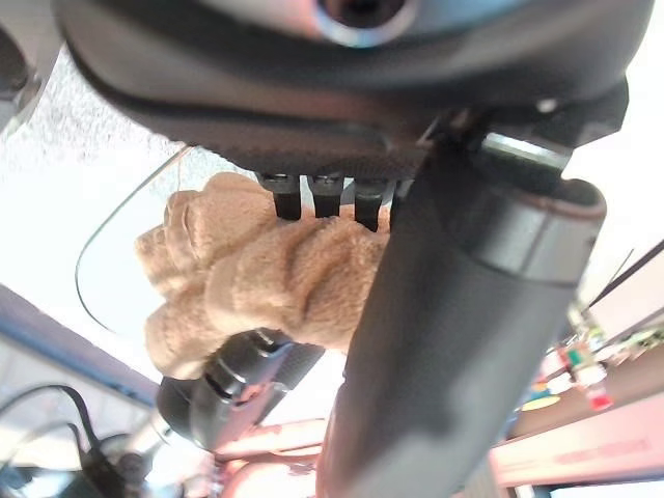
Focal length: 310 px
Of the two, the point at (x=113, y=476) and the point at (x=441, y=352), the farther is the point at (x=113, y=476).
